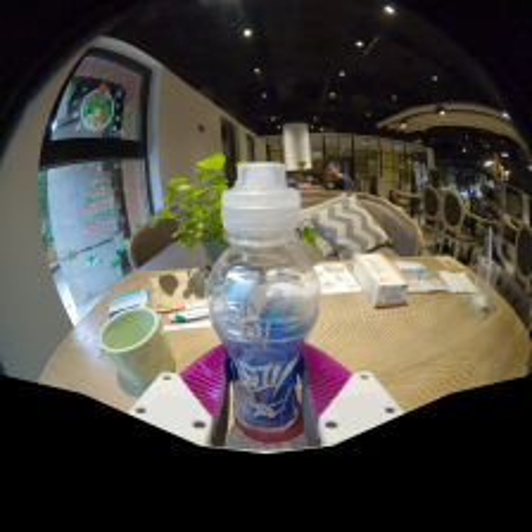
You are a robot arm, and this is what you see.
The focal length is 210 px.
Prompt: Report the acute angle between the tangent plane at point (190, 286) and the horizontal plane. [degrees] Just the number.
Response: 26

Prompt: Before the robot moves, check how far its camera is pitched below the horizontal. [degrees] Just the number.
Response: 25

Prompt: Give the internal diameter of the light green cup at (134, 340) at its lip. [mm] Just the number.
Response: 92

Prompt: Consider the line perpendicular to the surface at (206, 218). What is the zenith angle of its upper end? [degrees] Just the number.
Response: 62

